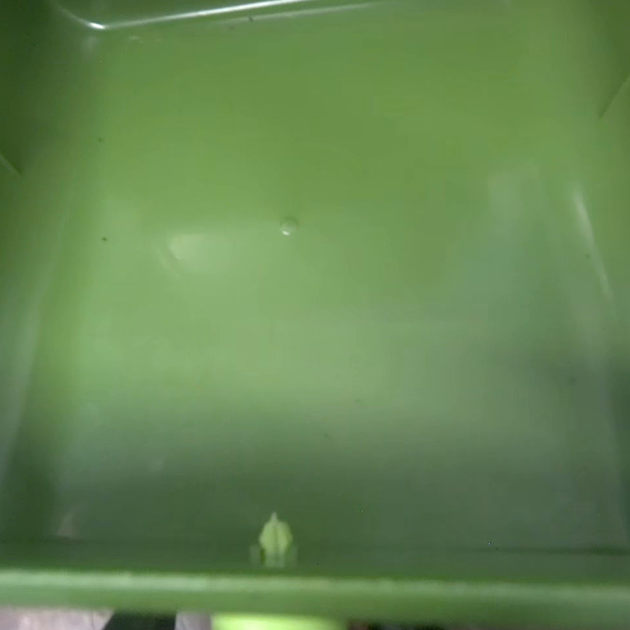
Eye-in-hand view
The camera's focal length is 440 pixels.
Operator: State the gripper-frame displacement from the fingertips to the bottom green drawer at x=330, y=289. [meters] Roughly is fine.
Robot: right by 0.02, up by 0.04, forward by 0.06
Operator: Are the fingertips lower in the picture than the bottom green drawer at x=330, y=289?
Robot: yes
